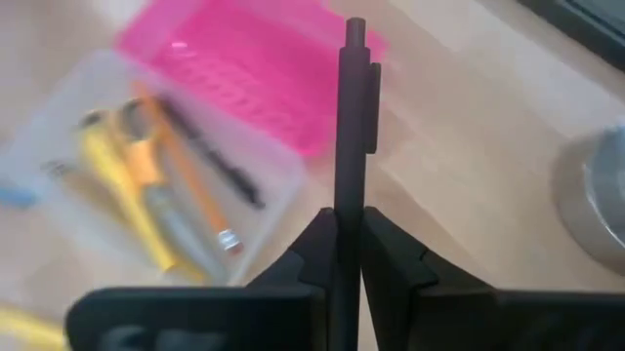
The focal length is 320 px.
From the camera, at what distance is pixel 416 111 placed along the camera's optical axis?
0.298 m

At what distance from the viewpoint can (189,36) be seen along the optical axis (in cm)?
32.2

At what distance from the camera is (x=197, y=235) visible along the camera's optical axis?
0.253 metres

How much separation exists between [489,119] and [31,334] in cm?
41.2

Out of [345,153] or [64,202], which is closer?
[345,153]

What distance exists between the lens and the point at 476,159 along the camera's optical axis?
282mm

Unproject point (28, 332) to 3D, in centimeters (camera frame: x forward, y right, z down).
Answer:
(23.3, -20.8, 11.7)

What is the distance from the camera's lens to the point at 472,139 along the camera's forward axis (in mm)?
288

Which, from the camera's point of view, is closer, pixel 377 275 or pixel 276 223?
pixel 377 275

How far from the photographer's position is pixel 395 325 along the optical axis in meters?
0.067

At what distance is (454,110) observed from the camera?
29.8cm

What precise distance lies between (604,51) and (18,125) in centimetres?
56.7

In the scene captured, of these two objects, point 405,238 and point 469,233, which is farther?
point 469,233

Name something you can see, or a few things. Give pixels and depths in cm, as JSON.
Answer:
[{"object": "orange pencil", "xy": [201, 190], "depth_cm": 26.7}, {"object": "black pen", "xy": [210, 157], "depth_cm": 27.4}]

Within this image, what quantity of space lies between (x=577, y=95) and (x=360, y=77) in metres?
0.323

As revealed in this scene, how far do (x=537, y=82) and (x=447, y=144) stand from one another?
0.118 metres

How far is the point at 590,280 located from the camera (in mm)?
248

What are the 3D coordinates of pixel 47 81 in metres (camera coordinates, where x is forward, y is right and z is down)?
(0.308, -0.258, -0.091)
